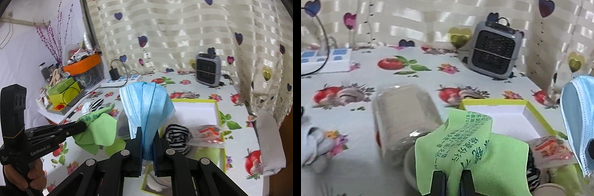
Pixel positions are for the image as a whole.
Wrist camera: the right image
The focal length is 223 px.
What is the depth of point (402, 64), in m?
0.525
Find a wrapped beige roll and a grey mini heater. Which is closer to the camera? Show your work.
Wrapped beige roll: at (403, 124), depth ≈ 26.5 cm
Grey mini heater: at (495, 49), depth ≈ 51.2 cm
Compare the depths: 26.5 < 51.2
Closer: wrapped beige roll
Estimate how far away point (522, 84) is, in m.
0.567
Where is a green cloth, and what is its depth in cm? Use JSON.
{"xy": [472, 153], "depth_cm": 12.9}
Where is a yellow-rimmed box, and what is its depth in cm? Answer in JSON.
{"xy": [526, 111], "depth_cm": 43.4}
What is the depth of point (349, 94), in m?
0.386
